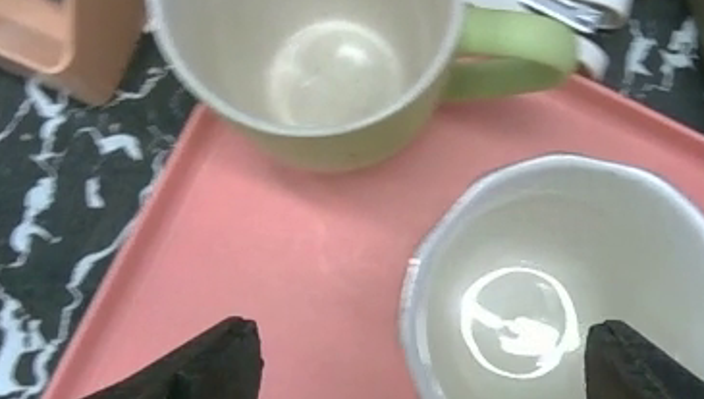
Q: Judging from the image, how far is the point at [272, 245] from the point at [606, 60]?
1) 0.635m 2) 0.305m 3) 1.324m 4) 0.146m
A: 4
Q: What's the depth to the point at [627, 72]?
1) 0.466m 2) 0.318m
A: 2
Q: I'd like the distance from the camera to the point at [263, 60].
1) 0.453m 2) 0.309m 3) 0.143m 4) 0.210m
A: 2
